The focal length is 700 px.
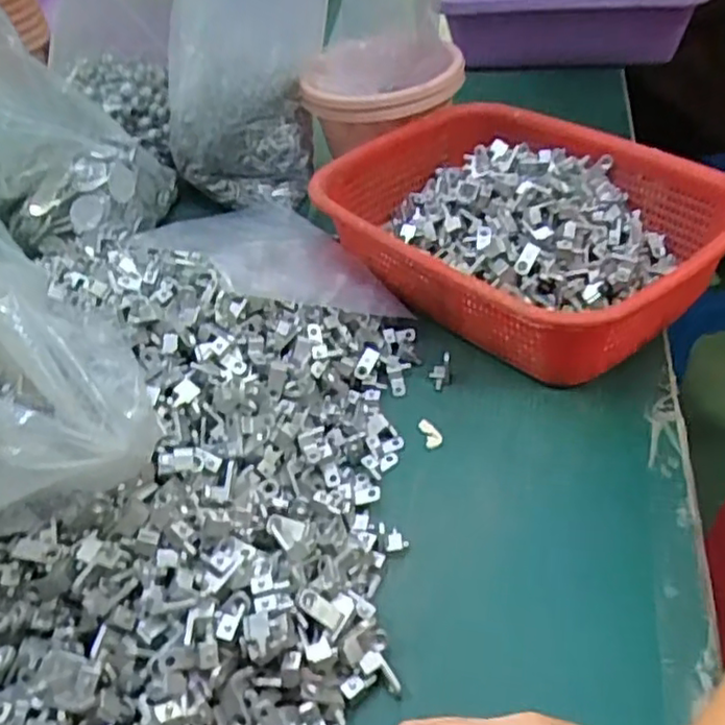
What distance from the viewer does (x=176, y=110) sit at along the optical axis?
669mm

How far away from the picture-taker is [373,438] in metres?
0.427

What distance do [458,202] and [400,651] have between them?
12.12 inches

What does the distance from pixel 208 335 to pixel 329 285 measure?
0.124 meters

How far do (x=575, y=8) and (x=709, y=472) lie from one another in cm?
87.8

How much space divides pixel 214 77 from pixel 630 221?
371 mm

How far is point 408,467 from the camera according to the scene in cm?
42.1

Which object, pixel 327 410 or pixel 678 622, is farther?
pixel 327 410

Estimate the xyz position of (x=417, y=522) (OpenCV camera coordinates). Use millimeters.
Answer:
(31, 90, 388)

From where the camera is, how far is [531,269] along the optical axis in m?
0.465

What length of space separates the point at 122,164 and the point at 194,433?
34.3 centimetres

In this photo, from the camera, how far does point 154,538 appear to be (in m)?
0.323

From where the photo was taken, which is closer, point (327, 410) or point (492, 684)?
point (492, 684)

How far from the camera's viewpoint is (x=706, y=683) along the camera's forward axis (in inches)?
11.96

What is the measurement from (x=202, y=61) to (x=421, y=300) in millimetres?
299

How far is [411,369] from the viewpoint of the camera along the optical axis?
48.3 cm

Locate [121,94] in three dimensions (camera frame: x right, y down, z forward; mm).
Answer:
(-248, -275, 720)

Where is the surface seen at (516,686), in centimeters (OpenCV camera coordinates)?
(7.2, 15.1, 32.1)

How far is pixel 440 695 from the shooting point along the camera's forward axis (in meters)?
0.319

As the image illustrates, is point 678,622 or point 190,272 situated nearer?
point 678,622

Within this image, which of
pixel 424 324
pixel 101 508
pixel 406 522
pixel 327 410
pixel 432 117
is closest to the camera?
pixel 101 508

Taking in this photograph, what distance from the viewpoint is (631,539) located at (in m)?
0.364

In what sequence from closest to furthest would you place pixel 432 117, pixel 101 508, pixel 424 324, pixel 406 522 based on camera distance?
pixel 101 508 → pixel 406 522 → pixel 424 324 → pixel 432 117
